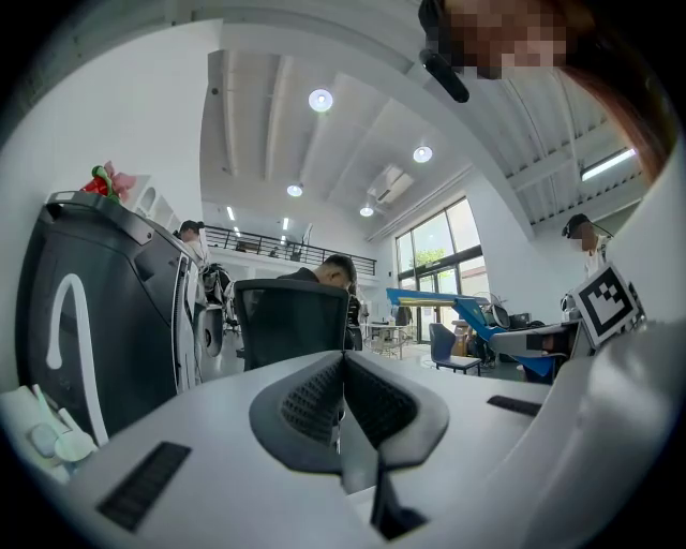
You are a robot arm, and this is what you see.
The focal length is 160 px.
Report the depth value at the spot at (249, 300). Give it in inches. 24.2 inches.
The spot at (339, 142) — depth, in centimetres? 441.8 centimetres.
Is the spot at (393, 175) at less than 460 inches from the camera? Yep.
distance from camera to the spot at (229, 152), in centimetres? 408.7 centimetres.
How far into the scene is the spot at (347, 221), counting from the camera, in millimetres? 7327 millimetres.
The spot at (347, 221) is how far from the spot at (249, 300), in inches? 283.0 inches.
